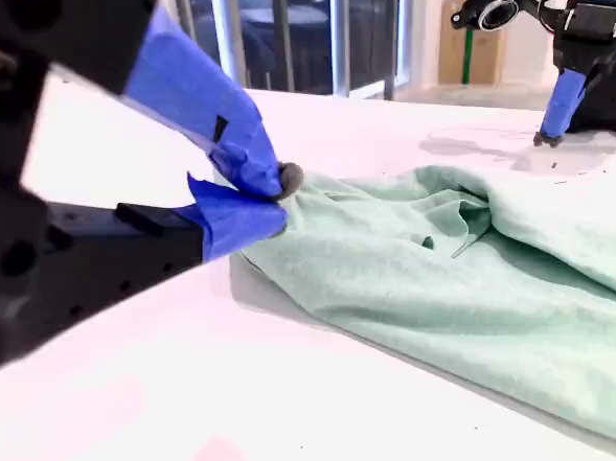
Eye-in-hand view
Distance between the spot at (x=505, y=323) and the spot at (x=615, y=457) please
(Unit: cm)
About 4.1 cm
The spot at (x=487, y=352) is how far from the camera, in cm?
About 12.7 cm
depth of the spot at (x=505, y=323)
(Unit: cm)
About 13.4 cm
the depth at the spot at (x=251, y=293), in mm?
About 174 mm
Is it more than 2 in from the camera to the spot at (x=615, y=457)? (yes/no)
Yes
